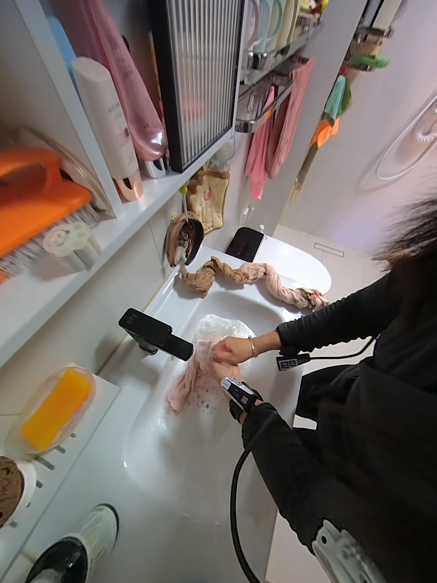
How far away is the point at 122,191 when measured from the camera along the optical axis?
22.6cm

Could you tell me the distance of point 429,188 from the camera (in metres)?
1.42

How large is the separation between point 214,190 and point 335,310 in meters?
0.47

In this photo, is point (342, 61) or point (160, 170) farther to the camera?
point (342, 61)

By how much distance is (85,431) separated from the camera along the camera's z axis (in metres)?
0.32

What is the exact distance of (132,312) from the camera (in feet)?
1.26

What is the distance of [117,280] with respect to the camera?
19.44 inches

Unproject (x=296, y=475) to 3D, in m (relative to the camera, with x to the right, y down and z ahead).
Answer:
(0.102, 0.243, 0.248)

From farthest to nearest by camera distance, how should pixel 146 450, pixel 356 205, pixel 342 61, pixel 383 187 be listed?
1. pixel 356 205
2. pixel 383 187
3. pixel 342 61
4. pixel 146 450

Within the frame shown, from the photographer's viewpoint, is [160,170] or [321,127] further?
[321,127]

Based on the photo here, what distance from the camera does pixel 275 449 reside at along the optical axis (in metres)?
0.28

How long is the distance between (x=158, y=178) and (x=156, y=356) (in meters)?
0.42

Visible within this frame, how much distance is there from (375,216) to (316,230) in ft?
1.57

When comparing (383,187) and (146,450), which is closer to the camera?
(146,450)

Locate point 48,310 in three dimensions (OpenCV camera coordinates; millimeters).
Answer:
(-151, 16, 166)

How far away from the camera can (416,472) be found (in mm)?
207

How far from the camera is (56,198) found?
185 mm

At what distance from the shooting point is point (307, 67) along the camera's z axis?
33.28 inches

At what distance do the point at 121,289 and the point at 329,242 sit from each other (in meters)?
2.07

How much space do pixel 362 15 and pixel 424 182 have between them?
3.737 feet

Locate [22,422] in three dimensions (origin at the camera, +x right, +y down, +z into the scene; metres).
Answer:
(-0.321, 0.215, 0.308)

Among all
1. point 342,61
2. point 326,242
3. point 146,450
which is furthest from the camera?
point 326,242

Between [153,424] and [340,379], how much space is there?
479mm
